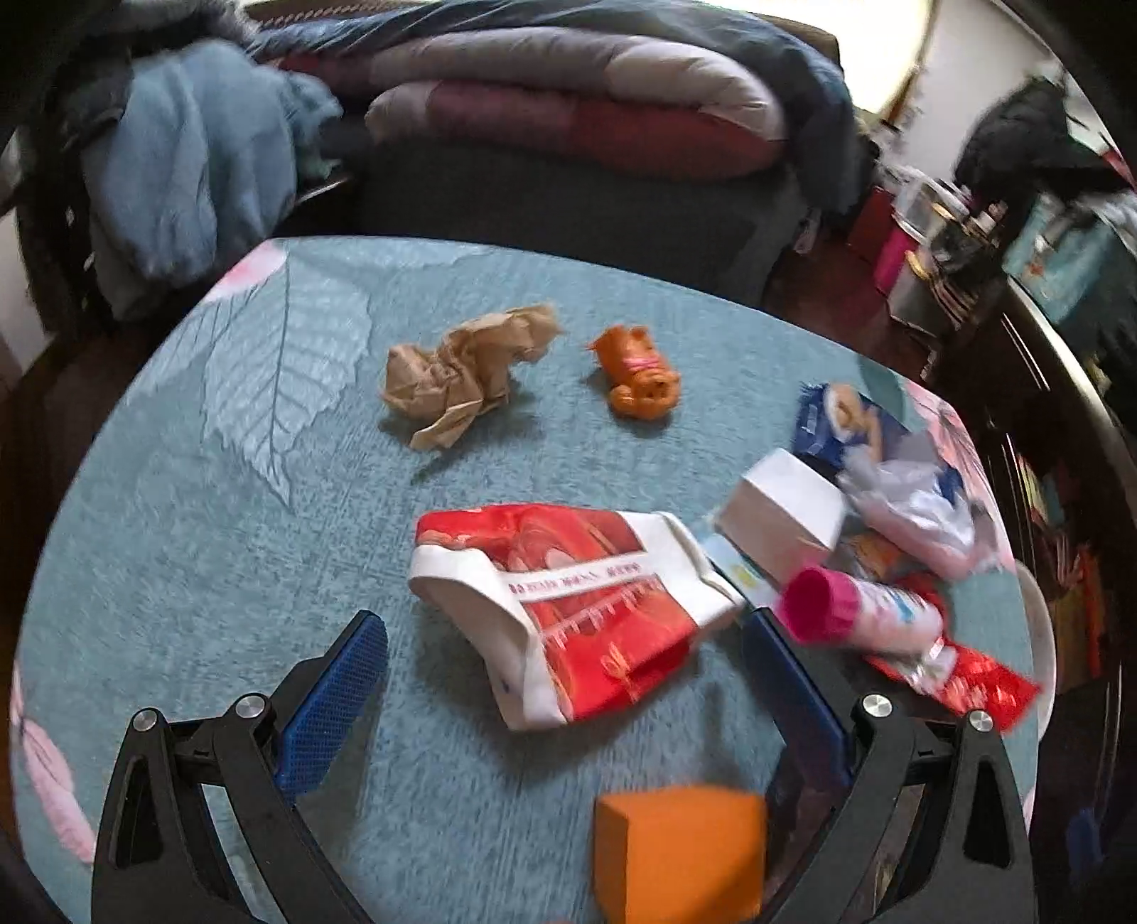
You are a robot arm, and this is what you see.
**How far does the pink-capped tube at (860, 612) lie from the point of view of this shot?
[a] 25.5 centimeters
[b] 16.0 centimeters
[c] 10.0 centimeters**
c

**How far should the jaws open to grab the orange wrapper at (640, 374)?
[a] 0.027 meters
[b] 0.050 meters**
a

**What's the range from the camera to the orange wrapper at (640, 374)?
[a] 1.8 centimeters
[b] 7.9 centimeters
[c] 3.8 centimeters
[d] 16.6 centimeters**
d

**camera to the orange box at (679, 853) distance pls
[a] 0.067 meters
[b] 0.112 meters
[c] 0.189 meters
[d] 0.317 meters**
a

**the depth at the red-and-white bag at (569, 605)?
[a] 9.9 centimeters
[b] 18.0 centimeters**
a

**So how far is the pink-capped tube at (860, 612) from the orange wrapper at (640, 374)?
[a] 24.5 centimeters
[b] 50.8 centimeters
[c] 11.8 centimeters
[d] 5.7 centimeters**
c

